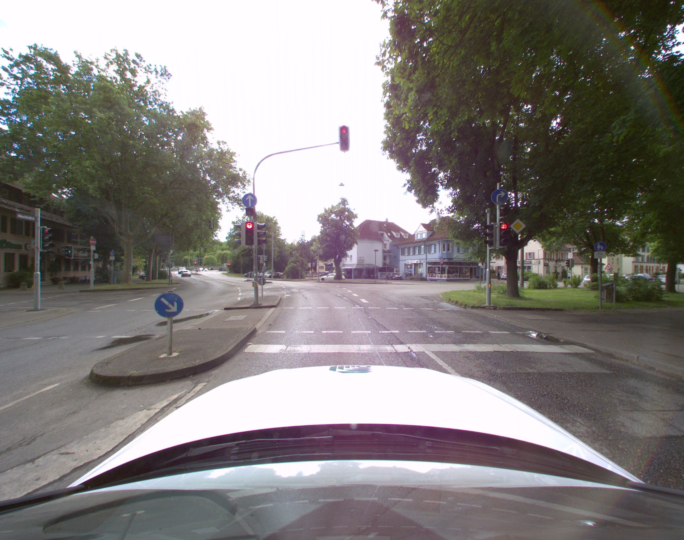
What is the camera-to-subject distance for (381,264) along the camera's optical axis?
5839 cm

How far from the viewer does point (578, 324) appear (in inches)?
289

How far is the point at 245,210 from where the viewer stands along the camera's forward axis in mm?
9668

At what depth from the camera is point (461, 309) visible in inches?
407

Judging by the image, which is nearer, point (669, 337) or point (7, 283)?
point (669, 337)

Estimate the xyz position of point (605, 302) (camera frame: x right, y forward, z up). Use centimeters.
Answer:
(1244, 1232, -163)

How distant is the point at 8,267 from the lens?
69.6 feet

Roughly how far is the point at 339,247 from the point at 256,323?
103 feet

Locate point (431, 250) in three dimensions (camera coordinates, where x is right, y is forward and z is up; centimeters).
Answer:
(1536, 4664, 328)

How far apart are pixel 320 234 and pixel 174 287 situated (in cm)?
1977

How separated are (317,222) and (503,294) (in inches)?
1026

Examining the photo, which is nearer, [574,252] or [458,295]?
[458,295]

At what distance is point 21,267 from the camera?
2231cm

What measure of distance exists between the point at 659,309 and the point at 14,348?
21305 mm

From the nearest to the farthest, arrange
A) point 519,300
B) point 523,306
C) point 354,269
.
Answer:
point 523,306, point 519,300, point 354,269

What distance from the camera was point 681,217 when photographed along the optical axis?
45.2ft

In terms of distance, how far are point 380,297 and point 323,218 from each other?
2393 centimetres

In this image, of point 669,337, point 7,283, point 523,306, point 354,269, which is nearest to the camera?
point 669,337

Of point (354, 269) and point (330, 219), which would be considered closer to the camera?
point (330, 219)

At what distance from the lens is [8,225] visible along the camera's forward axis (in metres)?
21.0

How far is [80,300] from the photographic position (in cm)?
1488

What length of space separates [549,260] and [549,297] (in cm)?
4234

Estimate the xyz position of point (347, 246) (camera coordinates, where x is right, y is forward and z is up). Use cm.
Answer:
(4, 3974, 336)
